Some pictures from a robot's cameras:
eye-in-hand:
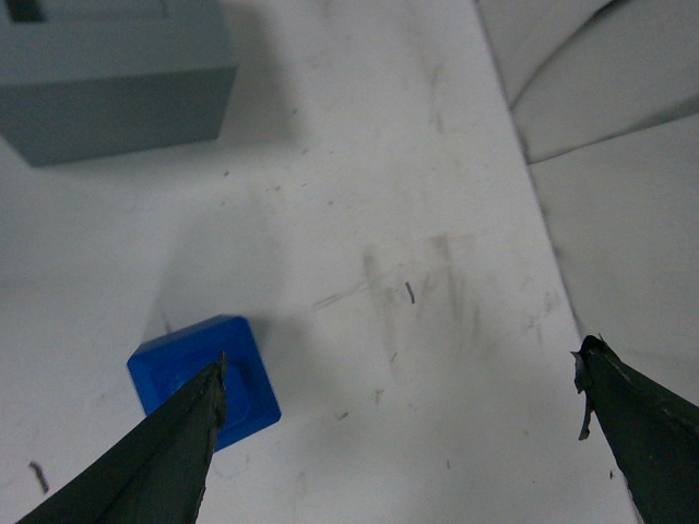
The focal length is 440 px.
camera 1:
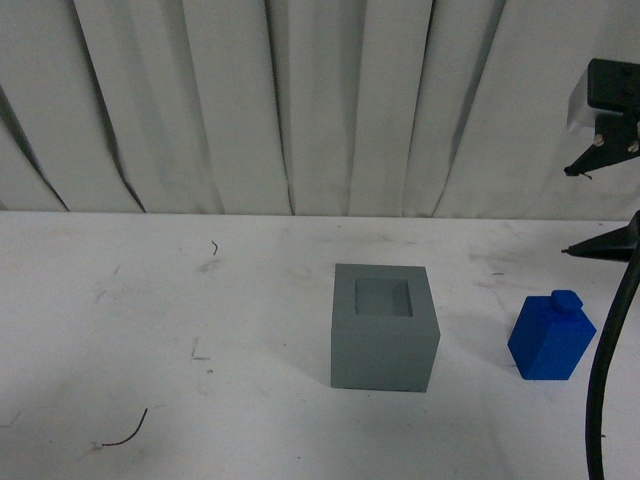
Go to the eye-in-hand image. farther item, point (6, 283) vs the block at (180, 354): point (6, 283)
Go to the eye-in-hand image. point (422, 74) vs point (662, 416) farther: point (422, 74)
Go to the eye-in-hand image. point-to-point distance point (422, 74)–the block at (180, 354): 25.7 centimeters
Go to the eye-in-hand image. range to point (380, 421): 26.9 centimeters
